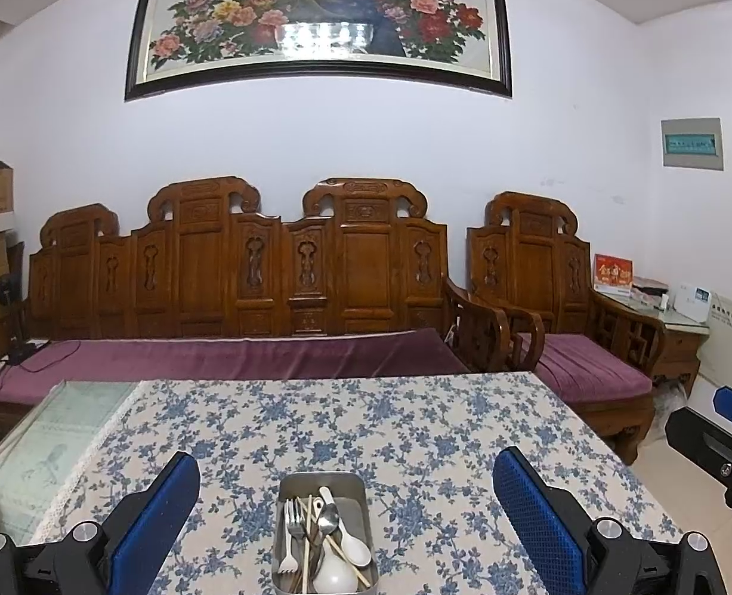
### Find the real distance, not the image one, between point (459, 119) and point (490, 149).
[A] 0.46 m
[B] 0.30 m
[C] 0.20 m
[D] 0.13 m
[C]

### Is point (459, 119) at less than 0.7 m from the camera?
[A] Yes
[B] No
[B]

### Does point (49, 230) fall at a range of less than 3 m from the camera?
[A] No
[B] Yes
[B]

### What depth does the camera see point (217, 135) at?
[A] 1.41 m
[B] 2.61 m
[A]

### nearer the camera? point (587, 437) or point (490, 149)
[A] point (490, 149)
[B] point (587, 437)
[B]

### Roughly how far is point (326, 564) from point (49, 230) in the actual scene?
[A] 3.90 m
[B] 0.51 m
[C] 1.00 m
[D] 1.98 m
[D]

